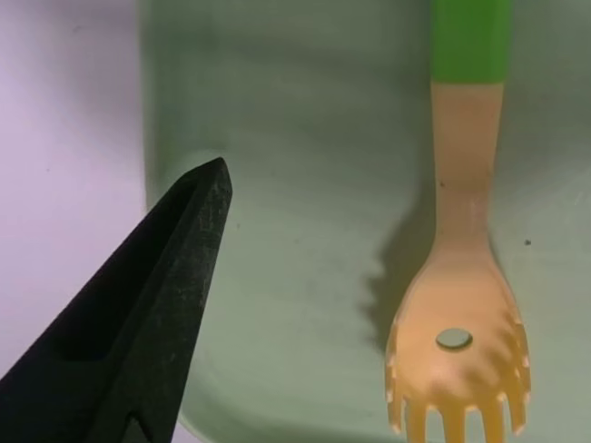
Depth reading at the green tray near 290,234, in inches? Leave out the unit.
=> 5.9
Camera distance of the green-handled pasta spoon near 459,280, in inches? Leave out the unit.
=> 5.2
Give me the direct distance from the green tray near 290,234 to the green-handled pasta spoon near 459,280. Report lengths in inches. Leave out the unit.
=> 1.7
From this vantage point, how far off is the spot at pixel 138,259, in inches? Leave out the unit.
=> 3.8
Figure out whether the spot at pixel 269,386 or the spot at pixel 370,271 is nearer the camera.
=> spot at pixel 370,271
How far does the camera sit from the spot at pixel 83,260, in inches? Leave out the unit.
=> 6.6
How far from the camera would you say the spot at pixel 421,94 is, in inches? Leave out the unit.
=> 4.8
